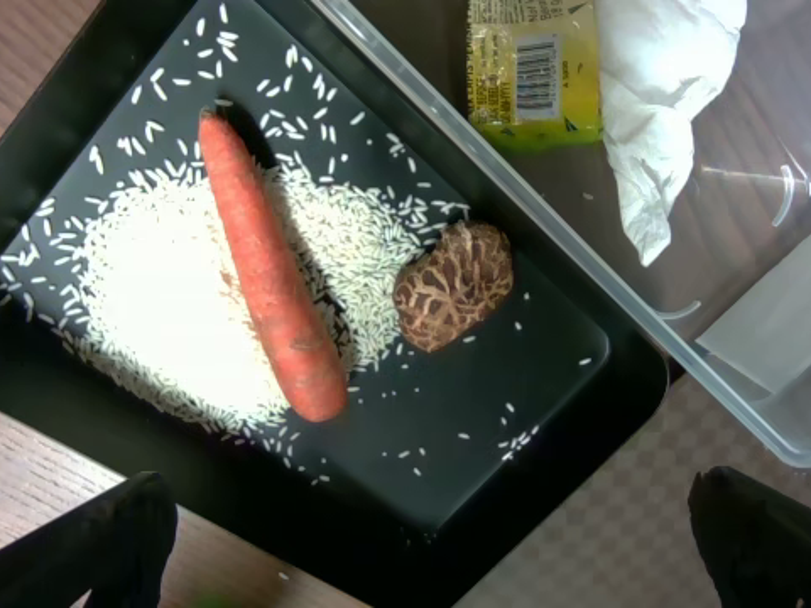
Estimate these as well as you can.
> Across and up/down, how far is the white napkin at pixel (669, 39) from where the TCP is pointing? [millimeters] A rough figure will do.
Move 94 mm right and 72 mm up.
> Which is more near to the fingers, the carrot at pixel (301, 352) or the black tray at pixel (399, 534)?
Nearer: the carrot
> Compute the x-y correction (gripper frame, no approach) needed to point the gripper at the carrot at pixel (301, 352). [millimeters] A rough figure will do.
Shift 55 mm left and 47 mm down.
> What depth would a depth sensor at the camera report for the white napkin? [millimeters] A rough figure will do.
I'd estimate 218 mm.
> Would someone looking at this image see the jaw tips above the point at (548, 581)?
Yes.
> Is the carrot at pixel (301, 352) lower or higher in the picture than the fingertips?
In the picture, the carrot at pixel (301, 352) appears higher than the fingertips.
